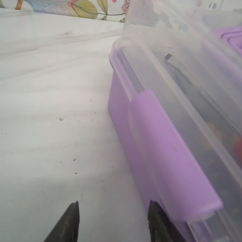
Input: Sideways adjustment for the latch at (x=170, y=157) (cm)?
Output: That's 2.9 cm right.
